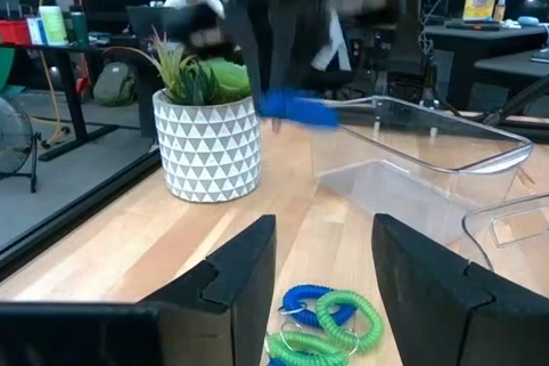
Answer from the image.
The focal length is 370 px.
Given the gripper's current pointing direction, how far ahead of the fingertips is the white patterned pot located at column 206, row 130?
approximately 31.5 centimeters
Sideways adjustment for the white patterned pot located at column 206, row 130?
left 10.8 centimeters
